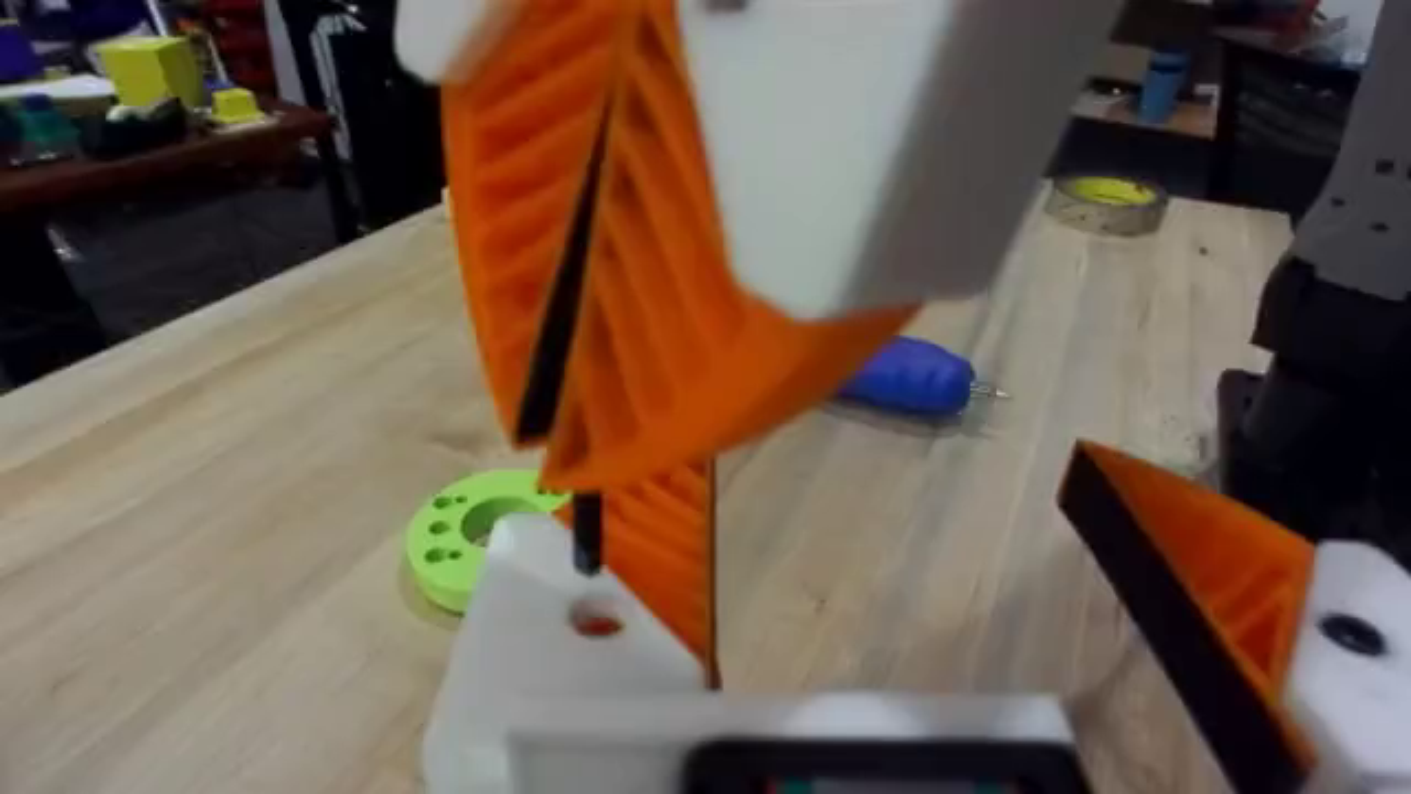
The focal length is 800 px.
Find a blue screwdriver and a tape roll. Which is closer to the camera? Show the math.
Blue screwdriver: pixel (905, 380), depth ≈ 48.0 cm
Tape roll: pixel (1105, 199), depth ≈ 76.0 cm
Compare the depths: 48.0 < 76.0
Closer: blue screwdriver
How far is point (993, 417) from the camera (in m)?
0.504
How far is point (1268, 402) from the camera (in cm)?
43.2
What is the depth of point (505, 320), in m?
0.144
